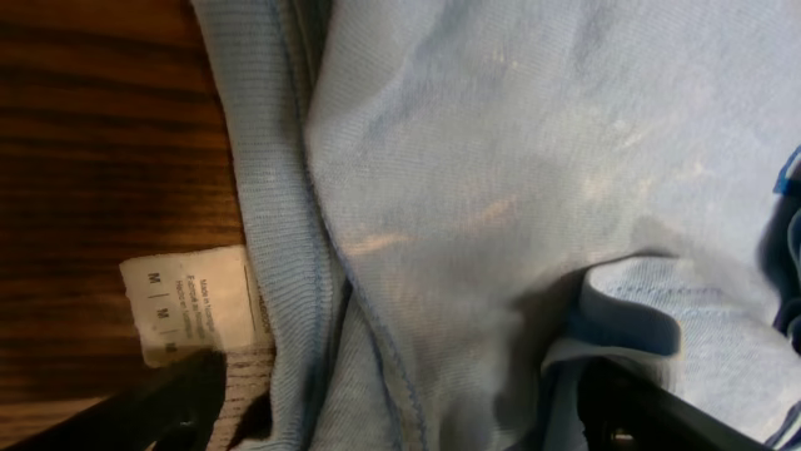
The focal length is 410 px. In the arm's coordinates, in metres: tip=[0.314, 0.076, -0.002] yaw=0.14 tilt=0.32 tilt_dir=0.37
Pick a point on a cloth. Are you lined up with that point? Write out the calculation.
Cloth: at (532, 139)
Where the gripper would land: (391, 355)
Offset right in the image ≈ 0.036 m
Offset up in the image ≈ 0.050 m
Image right, in the arm's axes = (cos(yaw), sin(yaw)) = (cos(0.14), sin(0.14)) = (0.990, 0.140)
Image up, in the arm's axes = (-sin(yaw), cos(yaw)) = (-0.140, 0.990)
Move = offset right × image right + offset up × image up = 0.036 × (0.990, 0.140) + 0.050 × (-0.140, 0.990) = (0.029, 0.055) m
Goal = tip + move = (0.314, 0.076) + (0.029, 0.055) = (0.343, 0.131) m
Length of the move = √(0.029² + 0.055²) = 0.062 m
Lined up (within 0.02 m)? 0.062 ≥ 0.02, so no
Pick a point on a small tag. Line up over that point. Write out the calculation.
Small tag: at (190, 290)
Where the gripper would land: (391, 355)
Offset right in the image ≈ -0.044 m
Offset up in the image ≈ 0.020 m
Image right, in the arm's axes = (cos(yaw), sin(yaw)) = (cos(0.14), sin(0.14)) = (0.990, 0.140)
Image up, in the arm's axes = (-sin(yaw), cos(yaw)) = (-0.140, 0.990)
Move = offset right × image right + offset up × image up = -0.044 × (0.990, 0.140) + 0.020 × (-0.140, 0.990) = (-0.046, 0.014) m
Goal = tip + move = (0.314, 0.076) + (-0.046, 0.014) = (0.268, 0.090) m
Length of the move = √((-0.046)² + 0.014²) = 0.048 m
Lined up to begin with (within 0.02 m)? 0.048 ≥ 0.02, so no
